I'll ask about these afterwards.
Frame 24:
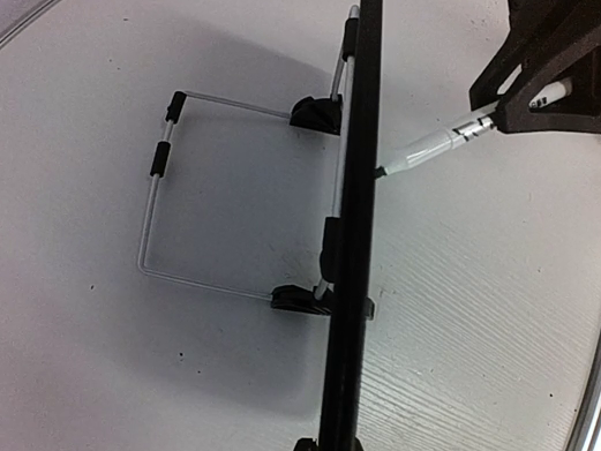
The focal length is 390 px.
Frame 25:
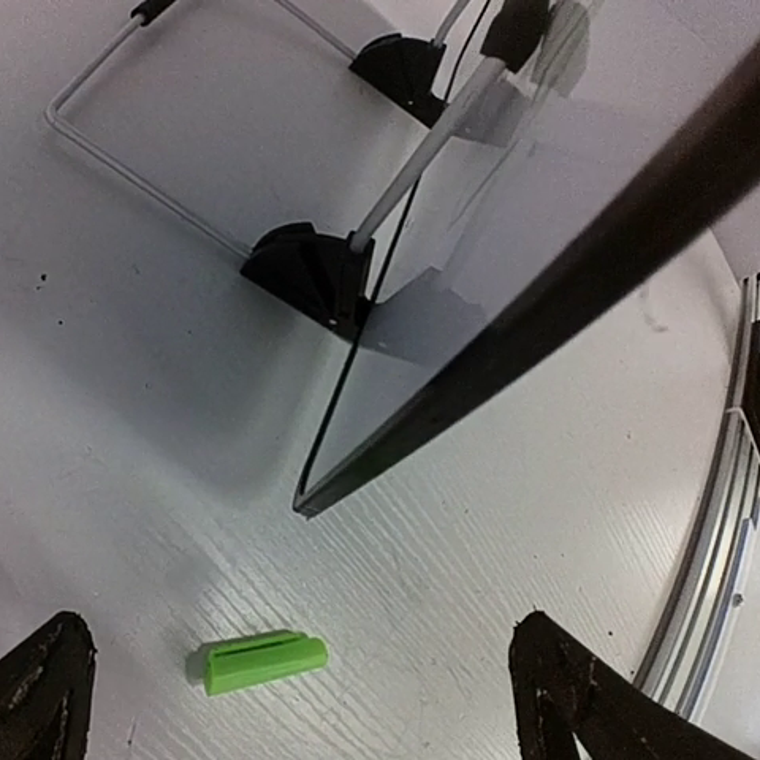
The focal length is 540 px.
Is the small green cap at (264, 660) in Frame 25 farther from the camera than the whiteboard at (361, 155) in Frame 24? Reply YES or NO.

YES

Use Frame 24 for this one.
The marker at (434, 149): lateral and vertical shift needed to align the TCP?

Right by 3.7 cm; up by 6.1 cm

